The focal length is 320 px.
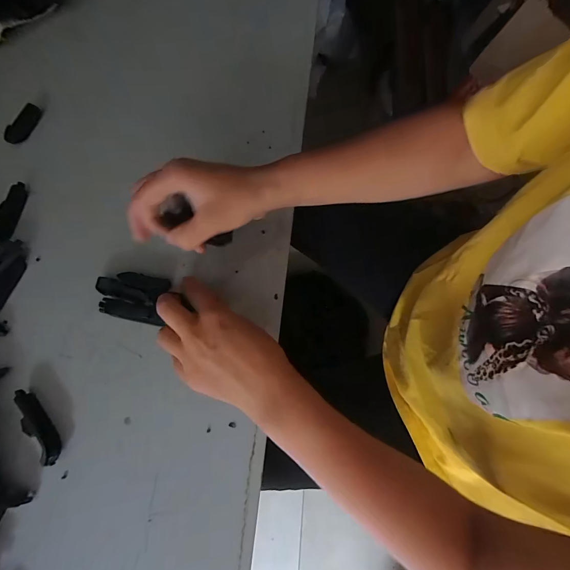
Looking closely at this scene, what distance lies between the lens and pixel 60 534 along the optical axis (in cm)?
27.7

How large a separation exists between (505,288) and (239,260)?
0.769 ft

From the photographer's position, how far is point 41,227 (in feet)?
1.126

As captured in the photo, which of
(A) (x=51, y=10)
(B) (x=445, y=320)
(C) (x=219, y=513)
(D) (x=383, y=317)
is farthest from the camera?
(D) (x=383, y=317)

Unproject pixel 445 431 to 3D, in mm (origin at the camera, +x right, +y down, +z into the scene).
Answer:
(160, 147, 324)

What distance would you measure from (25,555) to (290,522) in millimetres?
676

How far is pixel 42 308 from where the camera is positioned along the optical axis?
1.057ft

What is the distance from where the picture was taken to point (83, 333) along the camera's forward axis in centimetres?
31.9

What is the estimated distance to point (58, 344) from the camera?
316mm

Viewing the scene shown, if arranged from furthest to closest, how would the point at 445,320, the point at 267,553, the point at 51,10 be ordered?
the point at 267,553 → the point at 51,10 → the point at 445,320

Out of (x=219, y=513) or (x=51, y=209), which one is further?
(x=51, y=209)

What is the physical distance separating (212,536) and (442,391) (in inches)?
9.99

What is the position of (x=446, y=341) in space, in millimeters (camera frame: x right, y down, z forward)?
(150, 52, 302)

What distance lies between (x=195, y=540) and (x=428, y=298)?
0.326 metres

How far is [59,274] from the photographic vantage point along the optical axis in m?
0.332

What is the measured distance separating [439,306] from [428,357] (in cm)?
5.4

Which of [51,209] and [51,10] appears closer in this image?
[51,209]

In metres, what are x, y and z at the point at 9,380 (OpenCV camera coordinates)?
(-0.274, 0.095, 0.307)

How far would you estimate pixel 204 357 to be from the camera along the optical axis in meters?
0.253

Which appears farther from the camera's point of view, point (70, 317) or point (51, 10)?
point (51, 10)

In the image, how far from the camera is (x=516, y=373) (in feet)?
0.667

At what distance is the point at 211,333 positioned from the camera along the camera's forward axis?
0.837 feet
